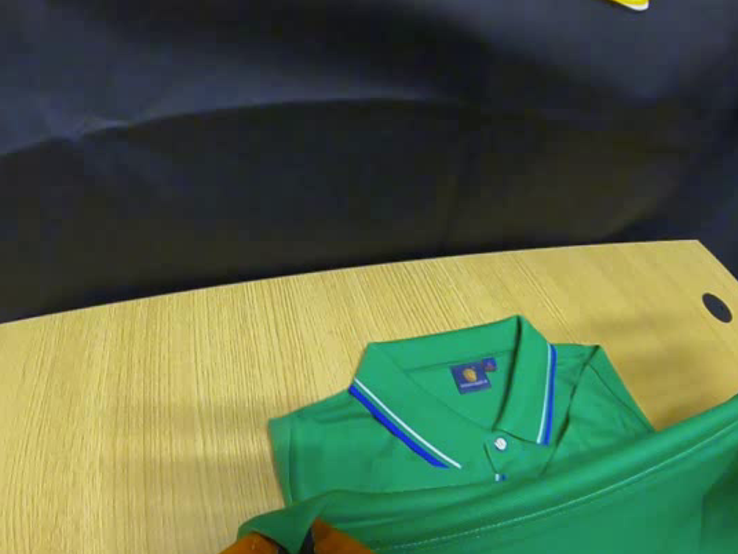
- camera-to-wooden table located at <84, 451> distance (m): 0.262
- the green polo shirt located at <525, 506>–the wooden table located at <84, 451> distance (m): 0.334
- farther from viewpoint the spot at <164, 302> vs the green polo shirt located at <525, 506>: spot at <164, 302>
- depth gap the spot at <613, 298> vs the spot at <130, 545> (m): 0.283
- Euclidean the spot at <130, 545>–the spot at <280, 269> (m): 0.280
- sensor-to-spot at <119, 226> distance (m): 0.297
- distance camera to the spot at <280, 269> (m): 0.379
- depth at the spot at <13, 141> (m): 0.221
